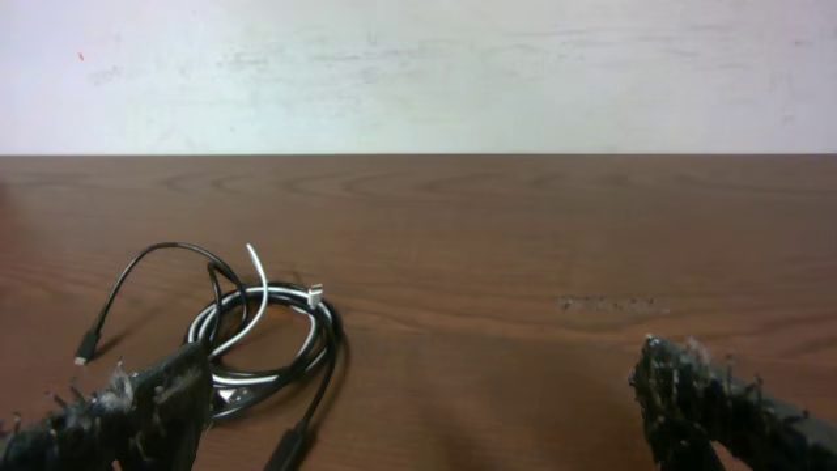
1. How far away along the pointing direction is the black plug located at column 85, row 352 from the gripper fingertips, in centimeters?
19.0 cm
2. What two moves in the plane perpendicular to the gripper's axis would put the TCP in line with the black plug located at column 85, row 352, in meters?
0.262 m to the left; 0.153 m down
